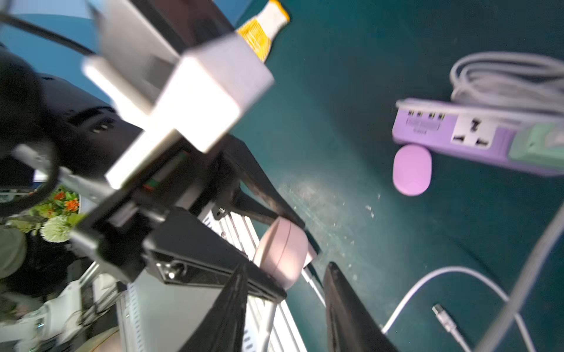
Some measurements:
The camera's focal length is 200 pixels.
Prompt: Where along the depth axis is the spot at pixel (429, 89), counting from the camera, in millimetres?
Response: 272

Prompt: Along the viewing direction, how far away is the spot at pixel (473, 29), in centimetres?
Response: 25.6

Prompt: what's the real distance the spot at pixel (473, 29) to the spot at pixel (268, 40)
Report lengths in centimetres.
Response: 34.1

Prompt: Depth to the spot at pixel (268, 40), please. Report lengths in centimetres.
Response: 43.1

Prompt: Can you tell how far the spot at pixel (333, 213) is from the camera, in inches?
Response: 12.4

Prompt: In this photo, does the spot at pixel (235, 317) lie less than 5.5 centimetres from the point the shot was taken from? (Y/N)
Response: N

